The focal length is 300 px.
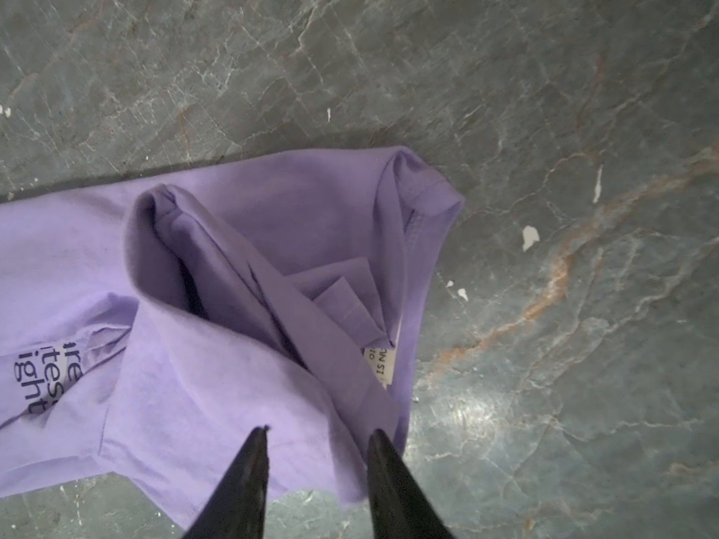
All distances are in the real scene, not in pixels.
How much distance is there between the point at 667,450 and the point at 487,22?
20.0cm

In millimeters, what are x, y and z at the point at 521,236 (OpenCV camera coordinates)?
(75, -14, 156)

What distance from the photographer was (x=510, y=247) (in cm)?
15.7

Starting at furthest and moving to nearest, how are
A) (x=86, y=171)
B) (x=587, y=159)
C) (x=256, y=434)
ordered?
(x=86, y=171) → (x=587, y=159) → (x=256, y=434)

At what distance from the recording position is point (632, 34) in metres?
0.145

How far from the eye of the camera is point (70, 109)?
0.169m

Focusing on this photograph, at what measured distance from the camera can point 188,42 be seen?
0.160 meters

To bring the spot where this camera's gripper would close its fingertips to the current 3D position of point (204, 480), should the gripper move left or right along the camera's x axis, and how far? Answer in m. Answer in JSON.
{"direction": "left", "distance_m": 0.074}

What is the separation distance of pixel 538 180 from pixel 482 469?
137 millimetres

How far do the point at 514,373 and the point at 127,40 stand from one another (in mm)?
276

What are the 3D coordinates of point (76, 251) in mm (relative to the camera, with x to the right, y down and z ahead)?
(-166, -10, 156)

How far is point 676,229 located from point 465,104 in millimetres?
102

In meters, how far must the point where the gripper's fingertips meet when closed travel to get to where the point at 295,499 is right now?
0.117

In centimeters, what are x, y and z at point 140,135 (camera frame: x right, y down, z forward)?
(-13.3, -7.6, 16.7)

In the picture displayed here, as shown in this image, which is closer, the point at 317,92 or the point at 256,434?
the point at 256,434

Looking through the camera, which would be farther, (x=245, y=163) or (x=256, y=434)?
(x=245, y=163)

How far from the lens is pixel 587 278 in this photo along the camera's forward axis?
0.509 ft

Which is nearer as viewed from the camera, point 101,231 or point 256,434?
point 256,434

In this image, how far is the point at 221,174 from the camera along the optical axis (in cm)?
16.2

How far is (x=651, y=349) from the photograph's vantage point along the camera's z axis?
0.156 m

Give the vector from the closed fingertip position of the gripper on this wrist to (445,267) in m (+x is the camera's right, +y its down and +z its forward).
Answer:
(0.056, -0.051, 0.066)

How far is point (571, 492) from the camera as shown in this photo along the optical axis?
164mm

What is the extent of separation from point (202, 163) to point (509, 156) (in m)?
0.161

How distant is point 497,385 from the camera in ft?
0.533

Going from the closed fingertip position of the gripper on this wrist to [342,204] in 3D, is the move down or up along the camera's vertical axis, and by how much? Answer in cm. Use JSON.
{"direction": "up", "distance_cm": 8.2}

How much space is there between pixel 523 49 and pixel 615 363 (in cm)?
14.1

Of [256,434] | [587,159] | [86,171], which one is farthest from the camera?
[86,171]
